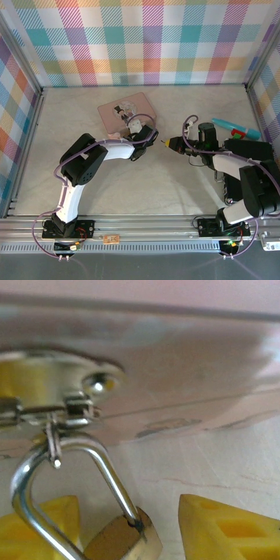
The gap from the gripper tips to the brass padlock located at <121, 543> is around 1.8 centimeters.
